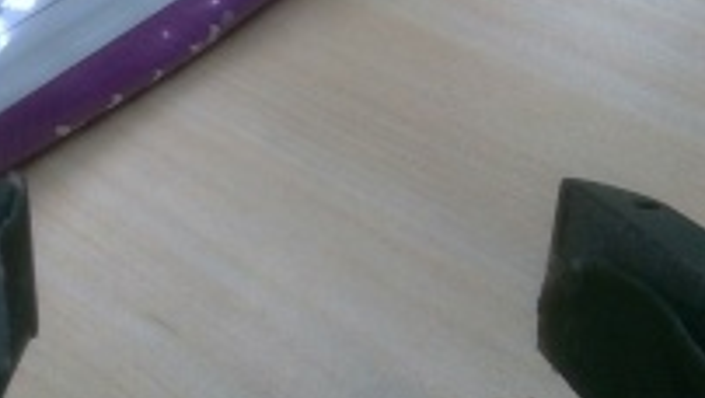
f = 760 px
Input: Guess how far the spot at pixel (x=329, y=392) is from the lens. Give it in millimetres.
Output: The camera is 136 mm from the spot at pixel (x=329, y=392).
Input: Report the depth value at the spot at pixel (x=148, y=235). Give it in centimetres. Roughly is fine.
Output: Roughly 15 cm.
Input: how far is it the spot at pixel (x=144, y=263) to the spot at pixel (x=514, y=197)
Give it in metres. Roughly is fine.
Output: About 0.08 m.
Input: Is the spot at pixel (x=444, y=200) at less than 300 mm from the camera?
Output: yep
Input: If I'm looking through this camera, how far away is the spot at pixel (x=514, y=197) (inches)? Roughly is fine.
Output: That's 6 in.
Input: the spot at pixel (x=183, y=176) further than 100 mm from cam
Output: yep
